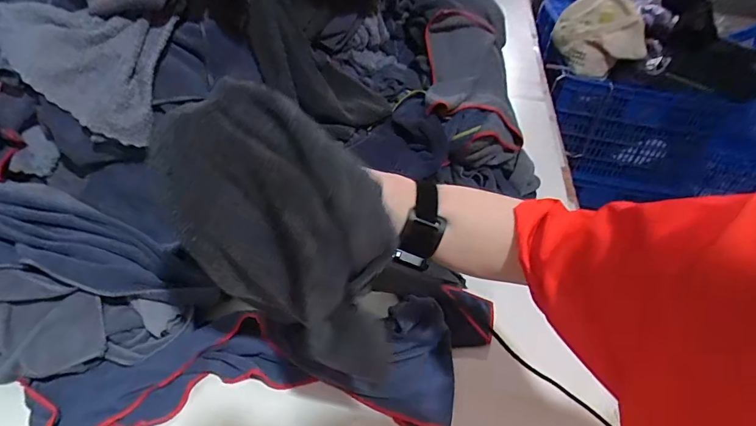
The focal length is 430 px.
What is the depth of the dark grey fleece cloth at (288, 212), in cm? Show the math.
Endpoints: (151, 137), (389, 350)
True span ≈ 26.9 cm
Apparent span = √((389 - 151)² + (350 - 137)²) = 319 px
Distance from the camera = focal length · true span / apparent span = 430 · 26.9 / 319 = 36.3 cm
